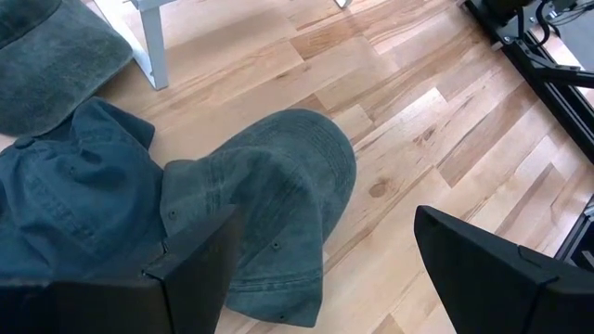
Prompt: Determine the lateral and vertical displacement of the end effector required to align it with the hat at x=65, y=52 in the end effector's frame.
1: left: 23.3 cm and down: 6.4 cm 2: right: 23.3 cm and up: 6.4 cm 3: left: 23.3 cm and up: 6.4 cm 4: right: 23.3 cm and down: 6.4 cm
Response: 3

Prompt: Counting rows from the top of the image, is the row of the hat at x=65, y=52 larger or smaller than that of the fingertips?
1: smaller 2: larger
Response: 1

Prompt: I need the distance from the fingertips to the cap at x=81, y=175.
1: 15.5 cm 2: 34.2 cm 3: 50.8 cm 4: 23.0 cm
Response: 4

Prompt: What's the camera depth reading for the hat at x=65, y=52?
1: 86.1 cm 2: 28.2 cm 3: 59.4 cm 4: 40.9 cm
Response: 2

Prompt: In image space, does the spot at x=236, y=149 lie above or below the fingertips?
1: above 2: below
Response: 1

